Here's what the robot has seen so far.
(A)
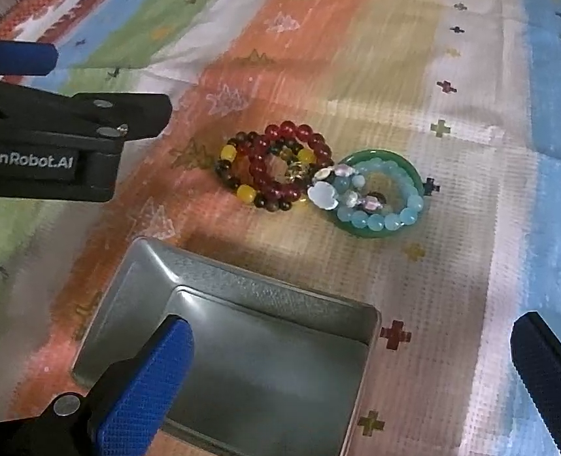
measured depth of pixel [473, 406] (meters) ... 0.198
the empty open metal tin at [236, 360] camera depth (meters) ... 0.238
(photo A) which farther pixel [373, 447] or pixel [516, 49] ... pixel [516, 49]
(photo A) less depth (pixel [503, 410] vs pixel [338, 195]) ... pixel [503, 410]
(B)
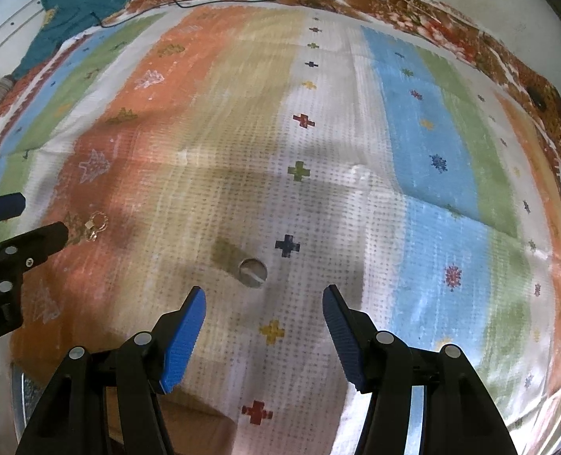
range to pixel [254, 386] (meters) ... 0.127
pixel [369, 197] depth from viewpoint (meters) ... 0.170
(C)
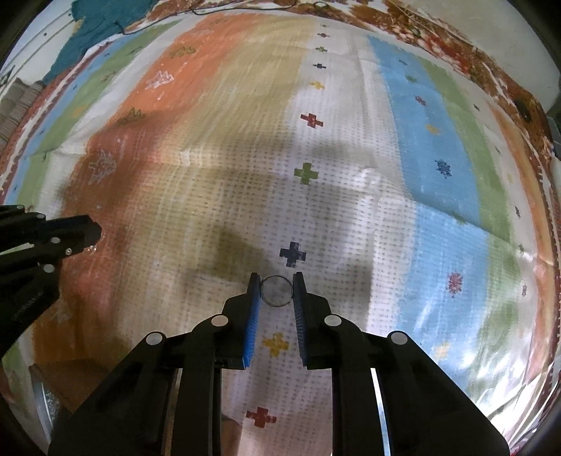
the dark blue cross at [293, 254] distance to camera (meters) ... 0.133
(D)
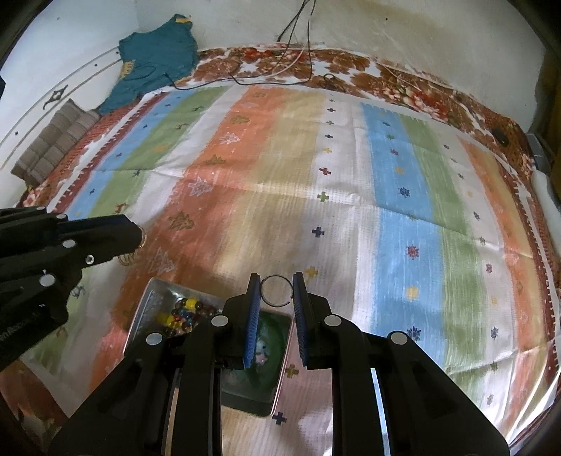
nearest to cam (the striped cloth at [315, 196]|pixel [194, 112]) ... striped cloth at [315, 196]
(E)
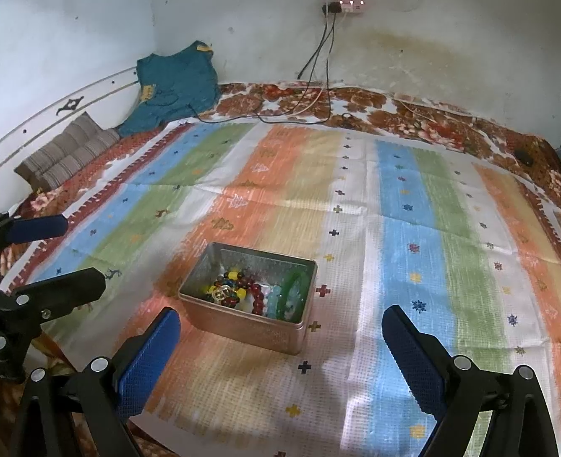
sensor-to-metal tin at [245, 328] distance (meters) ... 0.257
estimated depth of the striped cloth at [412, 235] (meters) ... 0.405
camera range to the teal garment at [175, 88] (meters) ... 0.914
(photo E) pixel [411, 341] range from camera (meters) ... 0.082
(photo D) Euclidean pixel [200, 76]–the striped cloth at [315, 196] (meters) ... 0.683
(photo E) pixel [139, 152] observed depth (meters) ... 0.705
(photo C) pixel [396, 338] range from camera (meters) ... 0.063
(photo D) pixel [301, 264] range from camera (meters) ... 0.254
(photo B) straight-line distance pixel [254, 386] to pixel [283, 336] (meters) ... 0.038
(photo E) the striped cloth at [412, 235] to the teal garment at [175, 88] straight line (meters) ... 1.037
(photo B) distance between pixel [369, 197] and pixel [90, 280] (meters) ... 0.221
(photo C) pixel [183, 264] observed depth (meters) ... 0.129
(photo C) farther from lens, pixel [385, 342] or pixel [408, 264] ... pixel [408, 264]
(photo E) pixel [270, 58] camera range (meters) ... 0.970
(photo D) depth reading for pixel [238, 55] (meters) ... 0.653
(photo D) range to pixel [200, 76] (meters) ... 0.605
